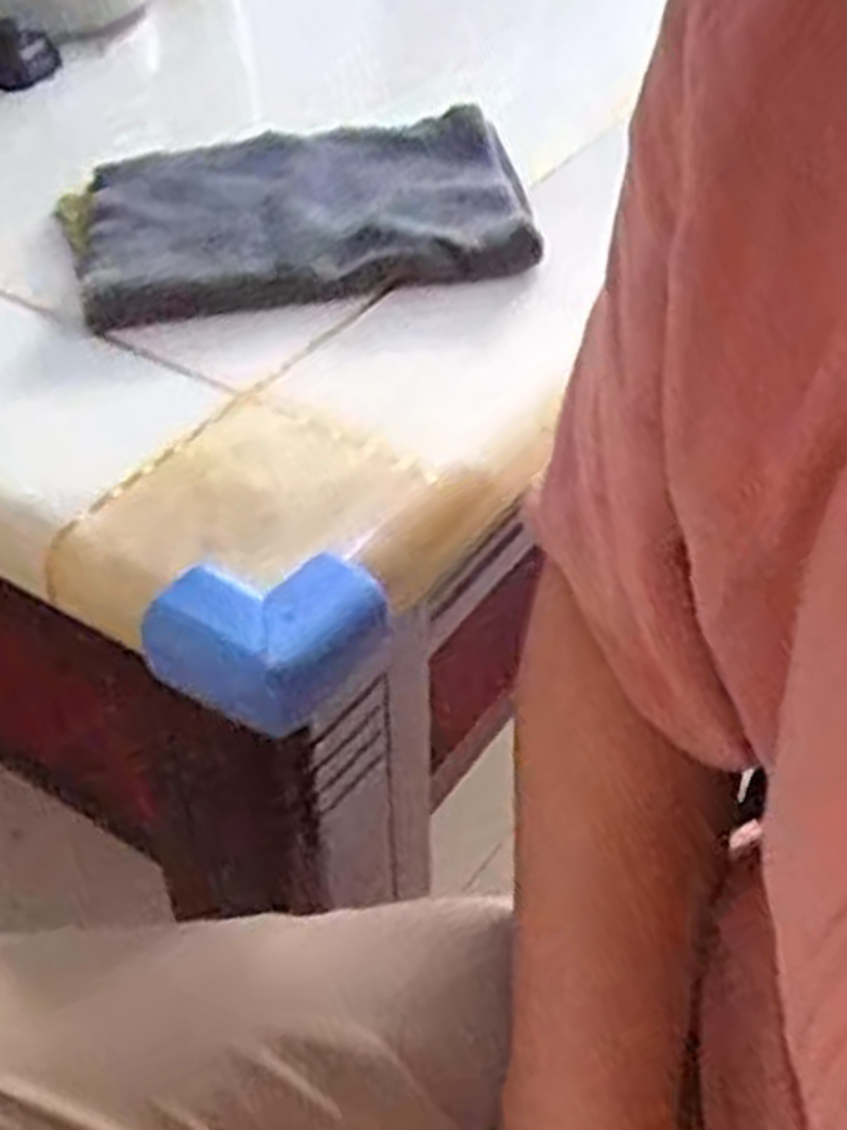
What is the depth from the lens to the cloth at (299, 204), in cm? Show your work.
Edge pixels: (71, 254), (524, 188)
Physical size across the view ≈ 21.3 cm
Apparent size = sqrt((524 - 71)^2 + (254 - 188)^2) = 458 px
Focal length ≈ 1300 px
Distance from the camera = focal length * physical size / apparent size = 1300 * 21.3 / 458 = 60.5 cm
